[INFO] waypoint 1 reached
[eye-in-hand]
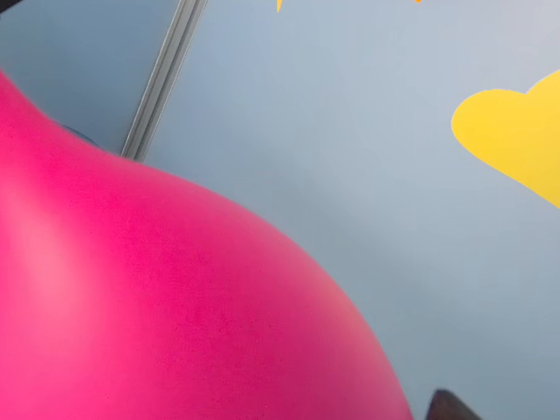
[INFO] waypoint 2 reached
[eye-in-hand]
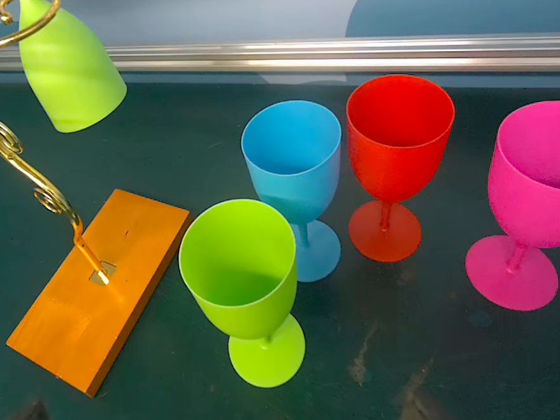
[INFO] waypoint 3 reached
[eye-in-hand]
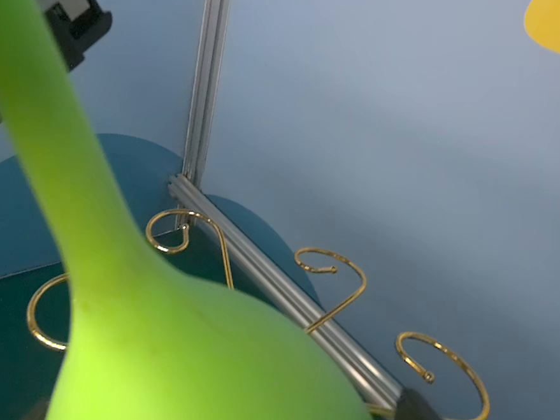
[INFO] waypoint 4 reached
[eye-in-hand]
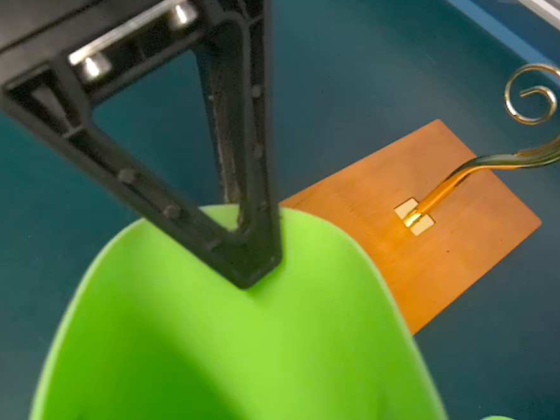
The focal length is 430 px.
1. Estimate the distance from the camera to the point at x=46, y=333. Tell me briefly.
Estimated at 25.2 cm.
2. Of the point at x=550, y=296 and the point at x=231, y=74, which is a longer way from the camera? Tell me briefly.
the point at x=550, y=296
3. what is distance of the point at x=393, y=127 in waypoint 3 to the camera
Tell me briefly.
Looks like 55.8 cm.
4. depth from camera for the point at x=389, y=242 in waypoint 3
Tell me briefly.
Depth: 59.8 cm.
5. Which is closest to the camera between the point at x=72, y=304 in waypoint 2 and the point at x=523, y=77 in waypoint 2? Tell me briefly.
Going with the point at x=72, y=304 in waypoint 2.
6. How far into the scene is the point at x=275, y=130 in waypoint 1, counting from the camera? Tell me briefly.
Estimated at 63.8 cm.
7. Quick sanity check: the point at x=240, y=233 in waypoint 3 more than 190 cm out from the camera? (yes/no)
No.
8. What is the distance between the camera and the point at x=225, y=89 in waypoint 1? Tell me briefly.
About 69.8 cm from the camera.
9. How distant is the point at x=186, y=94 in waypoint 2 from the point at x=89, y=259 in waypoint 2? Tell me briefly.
About 32.3 cm.
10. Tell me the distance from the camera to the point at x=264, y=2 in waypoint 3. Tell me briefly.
Somewhere near 67.5 cm.
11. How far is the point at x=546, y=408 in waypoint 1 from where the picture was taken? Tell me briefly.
46.0 cm from the camera.
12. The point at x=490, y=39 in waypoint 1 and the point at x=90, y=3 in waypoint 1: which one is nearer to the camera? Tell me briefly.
I'd say the point at x=490, y=39 in waypoint 1.
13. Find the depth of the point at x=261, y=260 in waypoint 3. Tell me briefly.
Looks like 73.6 cm.
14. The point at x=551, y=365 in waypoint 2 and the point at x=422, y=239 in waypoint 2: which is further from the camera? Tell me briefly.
The farther one is the point at x=422, y=239 in waypoint 2.
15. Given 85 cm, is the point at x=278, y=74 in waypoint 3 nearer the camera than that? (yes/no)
Yes.
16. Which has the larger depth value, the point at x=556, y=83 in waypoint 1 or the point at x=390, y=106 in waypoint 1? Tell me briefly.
The point at x=390, y=106 in waypoint 1, I'd say.
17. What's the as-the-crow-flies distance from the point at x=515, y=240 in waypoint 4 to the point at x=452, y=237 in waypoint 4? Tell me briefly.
5.7 cm or so.
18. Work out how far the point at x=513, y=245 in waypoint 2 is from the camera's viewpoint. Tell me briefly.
Around 46.7 cm.
